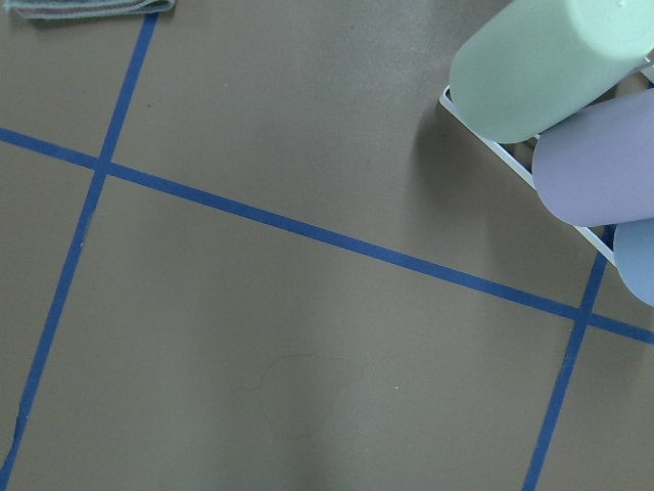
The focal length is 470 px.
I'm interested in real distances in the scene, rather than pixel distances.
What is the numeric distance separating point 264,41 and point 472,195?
0.671ft

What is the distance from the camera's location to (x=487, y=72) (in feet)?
0.888

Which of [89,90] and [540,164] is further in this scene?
[89,90]

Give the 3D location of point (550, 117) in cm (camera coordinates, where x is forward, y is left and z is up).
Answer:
(27.5, -13.0, 7.4)

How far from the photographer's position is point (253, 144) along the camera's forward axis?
372 millimetres

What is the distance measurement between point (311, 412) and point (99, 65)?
32.1 cm

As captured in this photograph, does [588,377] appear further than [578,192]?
Yes

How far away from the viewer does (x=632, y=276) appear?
31.1 cm

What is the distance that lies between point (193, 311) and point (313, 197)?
0.130 metres

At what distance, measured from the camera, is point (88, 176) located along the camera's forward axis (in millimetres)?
372

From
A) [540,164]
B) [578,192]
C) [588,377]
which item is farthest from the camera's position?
[588,377]

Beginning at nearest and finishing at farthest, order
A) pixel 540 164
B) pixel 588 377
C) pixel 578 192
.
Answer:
pixel 578 192
pixel 540 164
pixel 588 377

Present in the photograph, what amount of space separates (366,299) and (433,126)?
14.6cm

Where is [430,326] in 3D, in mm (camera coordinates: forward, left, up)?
(371, -81, -65)

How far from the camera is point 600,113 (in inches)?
10.70

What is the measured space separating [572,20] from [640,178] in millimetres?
90

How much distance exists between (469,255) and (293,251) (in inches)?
5.44

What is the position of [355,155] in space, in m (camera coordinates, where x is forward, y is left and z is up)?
(0.371, -0.022, 0.069)

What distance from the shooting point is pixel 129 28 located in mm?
373

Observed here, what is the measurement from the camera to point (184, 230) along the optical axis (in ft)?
1.221

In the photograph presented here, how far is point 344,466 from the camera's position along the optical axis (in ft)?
1.215

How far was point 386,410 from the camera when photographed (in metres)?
0.370
